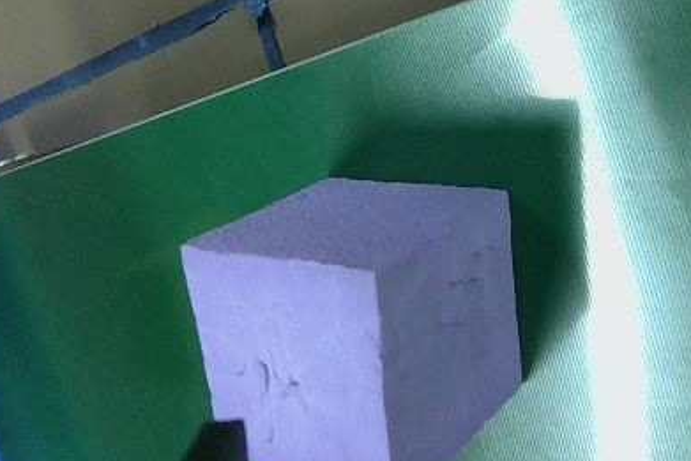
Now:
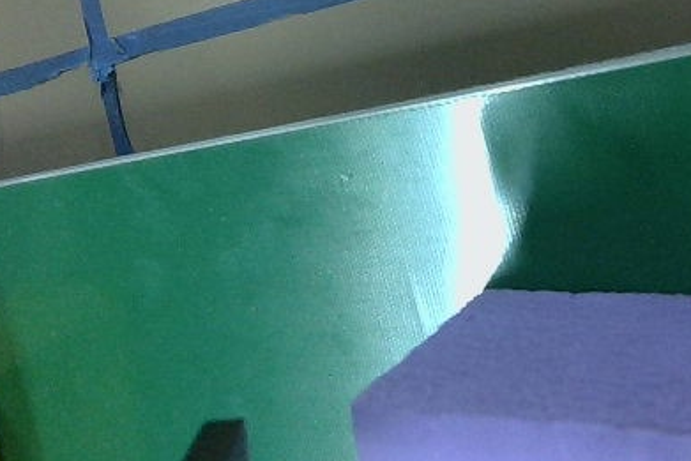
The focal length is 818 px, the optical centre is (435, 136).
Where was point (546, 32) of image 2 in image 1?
out of view
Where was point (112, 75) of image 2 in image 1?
[266, 10]
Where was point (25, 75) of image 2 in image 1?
[186, 22]
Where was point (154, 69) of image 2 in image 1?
out of view
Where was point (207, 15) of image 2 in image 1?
out of view
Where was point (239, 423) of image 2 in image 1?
on the gripper
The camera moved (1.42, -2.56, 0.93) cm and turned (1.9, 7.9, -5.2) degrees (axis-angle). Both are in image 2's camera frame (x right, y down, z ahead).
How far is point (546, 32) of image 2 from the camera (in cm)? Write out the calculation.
In image 1: out of view, so can't triangulate
Depth: about 24.0 cm
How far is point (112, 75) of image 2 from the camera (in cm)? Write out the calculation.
In image 1: (266, 10)
Lens distortion: small
Without the rotation = (266, 10) rotated by (-1.9, -7.9, 5.2) degrees = (157, 13)
Disparity in y = 13 - 75 = -62 px
Pixels from centre = 13 - 136 = -123 px
Depth = (focal length * move down - pixels from centre * move ahead) / disparity = (818 * (-2.56) - (-123) * 0.93) / (-62) = (-2094.08 - (-114.39)) / (-62) = -1979.69 / (-62) = 31.9 cm
